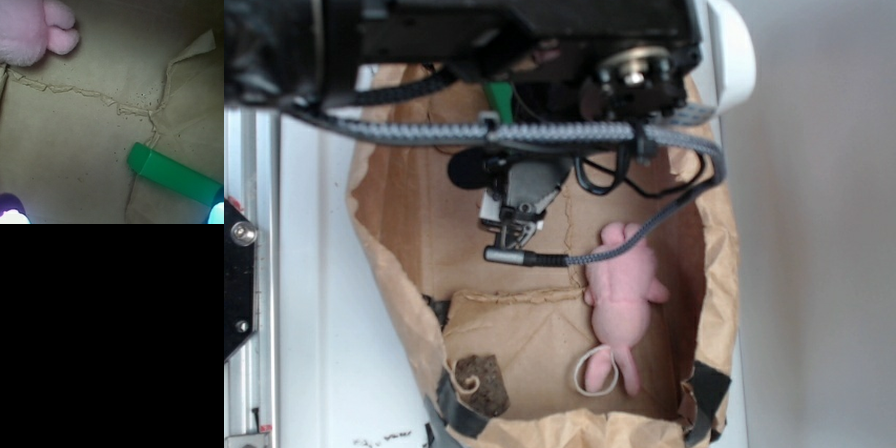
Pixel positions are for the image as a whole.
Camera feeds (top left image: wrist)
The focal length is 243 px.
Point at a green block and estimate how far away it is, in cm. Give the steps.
Pixel: (173, 174)
Endpoints: (166, 187), (179, 162)
Size in the image = sqrt((179 - 166)^2 + (187 - 162)^2) = 28 px
True size: about 1.6 cm
Distance = focal length * true size / size in the image = 243 * 1.6 / 28 = 13.9 cm
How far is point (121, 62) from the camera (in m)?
0.165
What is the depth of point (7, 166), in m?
0.168
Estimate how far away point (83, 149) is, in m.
0.171
